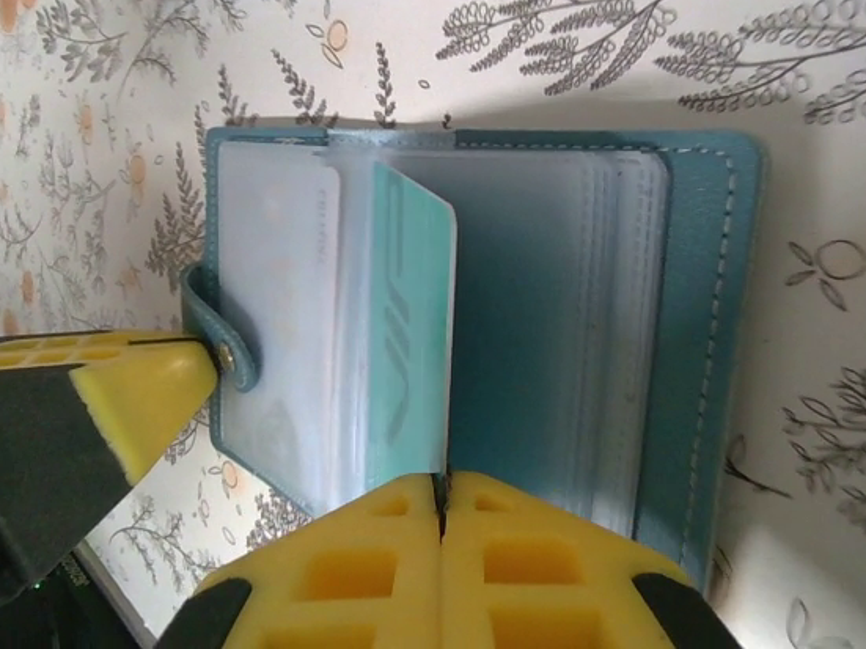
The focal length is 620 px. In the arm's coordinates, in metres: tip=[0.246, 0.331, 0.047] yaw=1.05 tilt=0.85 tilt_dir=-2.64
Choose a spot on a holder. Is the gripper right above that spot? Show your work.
Holder: pixel (695, 351)
Spot straight below the gripper: (536, 461)
Gap right in the picture ≈ 0.027 m
Gap up in the picture ≈ 0.023 m
Picture right, in the arm's axes = (cos(yaw), sin(yaw)) = (cos(1.05), sin(1.05)) = (0.498, 0.867)
Picture up, in the arm's axes = (-sin(yaw), cos(yaw)) = (-0.867, 0.498)
Move = gap right · picture right + gap up · picture up = 0.027 · (0.498, 0.867) + 0.023 · (-0.867, 0.498) = (-0.006, 0.035) m
New position = tip + move = (0.246, 0.331) + (-0.006, 0.035) = (0.240, 0.366) m
Length of the move = √((-0.006)² + 0.035²) = 0.036 m
Lined up (within 0.02 m)? 0.036 ≥ 0.02, so no
